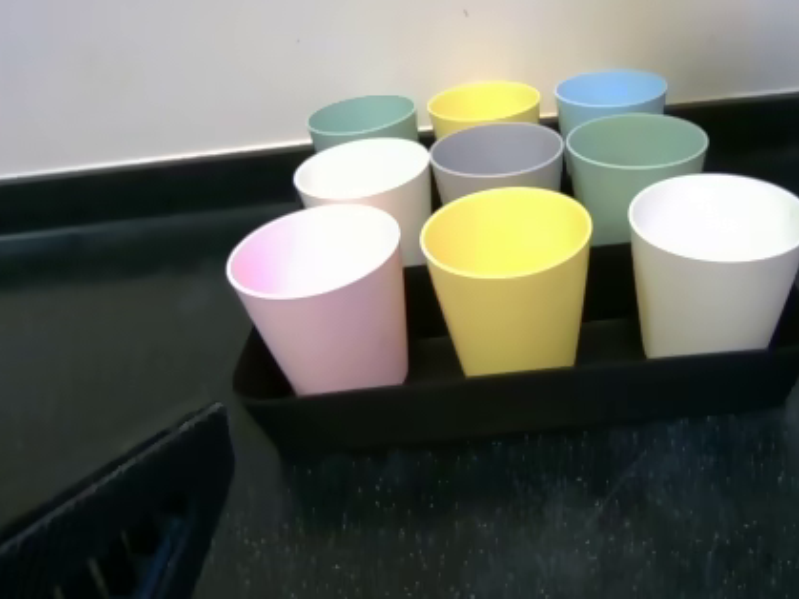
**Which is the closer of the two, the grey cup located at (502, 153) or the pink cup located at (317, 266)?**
the pink cup

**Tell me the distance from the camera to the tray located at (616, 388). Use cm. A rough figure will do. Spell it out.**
twenty-seven centimetres

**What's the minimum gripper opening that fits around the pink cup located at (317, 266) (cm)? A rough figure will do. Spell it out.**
seven centimetres

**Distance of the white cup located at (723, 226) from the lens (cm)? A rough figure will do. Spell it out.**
twenty-nine centimetres

